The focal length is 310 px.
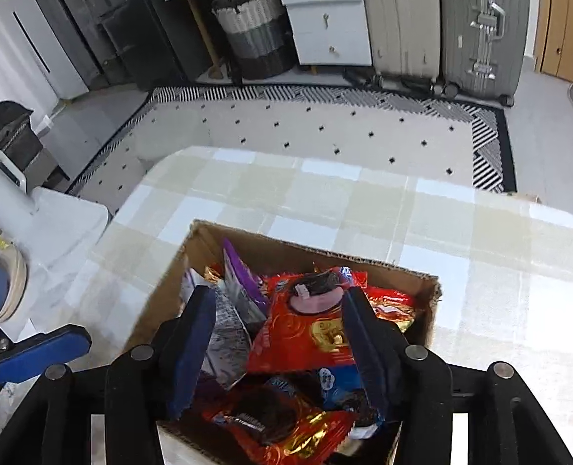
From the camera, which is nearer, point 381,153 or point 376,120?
point 381,153

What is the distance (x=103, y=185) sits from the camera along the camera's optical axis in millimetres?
1321

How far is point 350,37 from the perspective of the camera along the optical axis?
1.09 meters

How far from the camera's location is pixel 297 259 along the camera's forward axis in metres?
0.21

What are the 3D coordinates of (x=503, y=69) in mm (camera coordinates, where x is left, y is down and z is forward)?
(-862, -627, 864)

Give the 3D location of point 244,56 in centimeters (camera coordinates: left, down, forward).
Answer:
(20.7, -88.7, 136.5)

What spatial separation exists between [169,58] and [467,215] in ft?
5.82

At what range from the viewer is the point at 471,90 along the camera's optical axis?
1.01m

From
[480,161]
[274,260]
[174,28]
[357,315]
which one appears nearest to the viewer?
[357,315]

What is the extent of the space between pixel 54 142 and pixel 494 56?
2966mm

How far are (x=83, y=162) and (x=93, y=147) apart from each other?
0.460ft

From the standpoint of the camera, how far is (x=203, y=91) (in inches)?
61.37

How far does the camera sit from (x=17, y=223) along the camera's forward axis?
65.5 cm

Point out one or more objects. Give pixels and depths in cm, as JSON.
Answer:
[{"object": "cardboard box", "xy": [425, 298], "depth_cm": 17.7}, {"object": "table", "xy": [490, 273], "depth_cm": 25.0}]

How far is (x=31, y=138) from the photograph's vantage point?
118.7 cm

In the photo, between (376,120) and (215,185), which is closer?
(215,185)

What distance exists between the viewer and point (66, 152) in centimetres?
173.4

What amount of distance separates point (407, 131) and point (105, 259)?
1.03m
